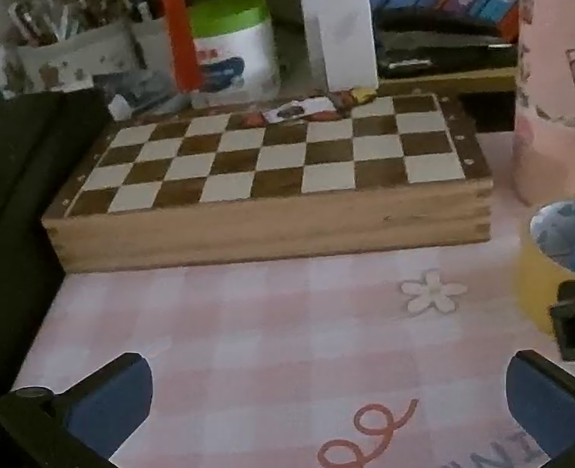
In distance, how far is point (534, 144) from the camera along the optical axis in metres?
0.33

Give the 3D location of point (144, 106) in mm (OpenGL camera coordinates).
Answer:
(-142, 124, -546)

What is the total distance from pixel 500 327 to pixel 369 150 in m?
0.14

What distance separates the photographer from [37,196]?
1.256ft

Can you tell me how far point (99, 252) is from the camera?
36.4cm

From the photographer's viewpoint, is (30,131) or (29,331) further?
(30,131)

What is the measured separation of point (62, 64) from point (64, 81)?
1.9cm

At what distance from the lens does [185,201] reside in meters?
0.34

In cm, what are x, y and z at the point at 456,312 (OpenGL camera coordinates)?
(9.0, -4.2, -29.7)

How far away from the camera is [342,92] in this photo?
43.0 centimetres

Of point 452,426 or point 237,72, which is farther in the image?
point 237,72

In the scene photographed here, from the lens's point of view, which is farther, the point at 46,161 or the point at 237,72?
the point at 237,72

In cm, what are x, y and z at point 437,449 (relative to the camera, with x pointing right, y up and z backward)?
(6.4, -9.5, -23.4)

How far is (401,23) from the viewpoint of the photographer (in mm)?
453

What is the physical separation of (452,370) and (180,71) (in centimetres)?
32.3

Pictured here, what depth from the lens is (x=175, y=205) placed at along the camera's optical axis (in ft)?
1.12

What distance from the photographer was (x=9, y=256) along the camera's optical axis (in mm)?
348

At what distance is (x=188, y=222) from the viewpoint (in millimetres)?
344

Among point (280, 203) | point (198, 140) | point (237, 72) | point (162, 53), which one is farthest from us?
point (162, 53)

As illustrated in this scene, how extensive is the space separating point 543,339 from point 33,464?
0.846 feet

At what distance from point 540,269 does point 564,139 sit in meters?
0.10

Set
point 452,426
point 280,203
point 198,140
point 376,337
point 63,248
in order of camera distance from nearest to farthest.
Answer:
1. point 452,426
2. point 376,337
3. point 280,203
4. point 63,248
5. point 198,140

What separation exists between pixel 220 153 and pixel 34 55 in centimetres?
34.0
